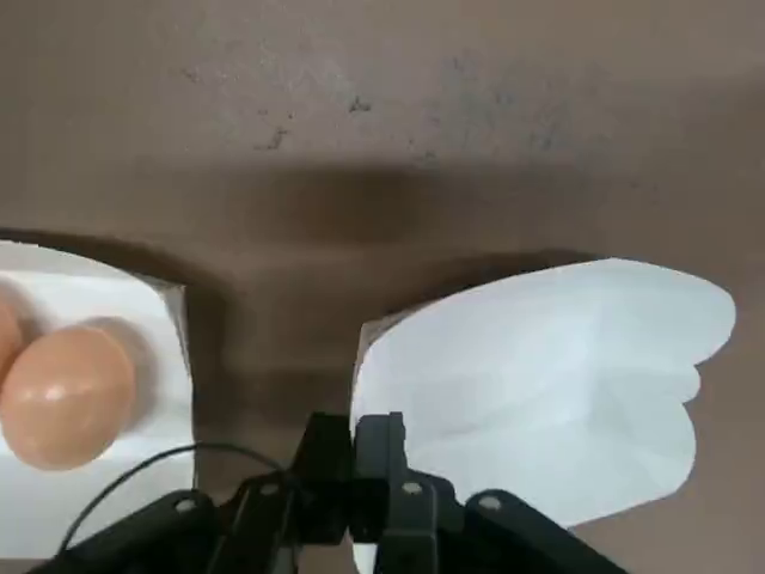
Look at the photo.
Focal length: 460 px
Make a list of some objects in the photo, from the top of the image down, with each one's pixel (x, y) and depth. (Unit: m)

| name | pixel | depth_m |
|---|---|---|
| white paper-lined box | [50, 289] | 0.182 |
| brown egg | [11, 336] | 0.173 |
| brown egg | [69, 394] | 0.165 |

